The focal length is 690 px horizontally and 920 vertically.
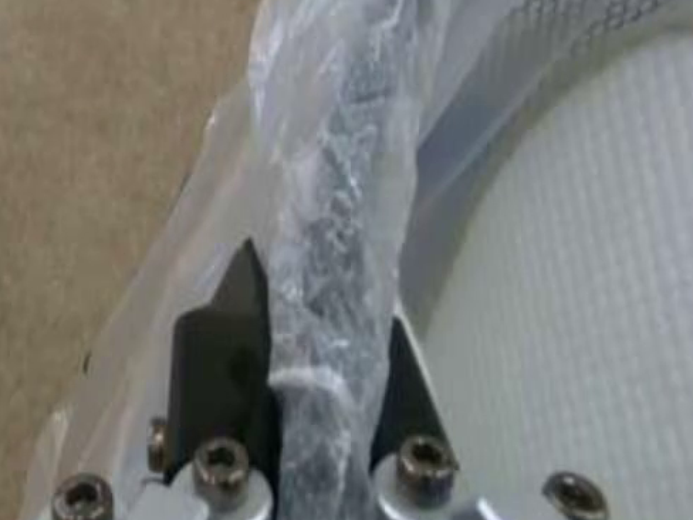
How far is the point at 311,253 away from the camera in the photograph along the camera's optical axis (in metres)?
0.11

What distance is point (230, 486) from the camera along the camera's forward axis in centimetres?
9.0

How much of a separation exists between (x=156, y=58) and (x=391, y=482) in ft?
1.66

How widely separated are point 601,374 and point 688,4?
6.1 cm

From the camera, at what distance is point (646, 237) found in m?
0.16

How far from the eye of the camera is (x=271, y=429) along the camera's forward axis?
10.1cm

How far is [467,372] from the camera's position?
0.18m

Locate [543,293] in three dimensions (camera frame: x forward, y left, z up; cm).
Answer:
(17.3, -4.5, -0.6)

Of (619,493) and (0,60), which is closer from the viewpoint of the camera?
(619,493)

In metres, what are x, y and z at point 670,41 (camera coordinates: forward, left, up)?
(0.165, -0.068, 0.035)

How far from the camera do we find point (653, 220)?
16.2 cm

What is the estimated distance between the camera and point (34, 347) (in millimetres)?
410

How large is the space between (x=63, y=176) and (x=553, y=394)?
0.40 meters

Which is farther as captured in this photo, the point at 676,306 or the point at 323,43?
the point at 676,306

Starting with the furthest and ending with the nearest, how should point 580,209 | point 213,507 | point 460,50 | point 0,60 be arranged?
point 0,60 > point 580,209 > point 460,50 > point 213,507

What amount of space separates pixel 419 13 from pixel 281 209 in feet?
0.11

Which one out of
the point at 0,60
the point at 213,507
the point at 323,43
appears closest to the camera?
the point at 213,507

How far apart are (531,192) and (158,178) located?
37.2 cm

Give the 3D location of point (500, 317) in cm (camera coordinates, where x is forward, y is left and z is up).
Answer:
(17.8, -3.6, -1.1)

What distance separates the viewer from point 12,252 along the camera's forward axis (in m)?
0.44

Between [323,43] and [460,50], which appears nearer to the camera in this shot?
[323,43]

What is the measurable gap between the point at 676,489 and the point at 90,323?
0.36m

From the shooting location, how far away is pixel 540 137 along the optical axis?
0.18 meters
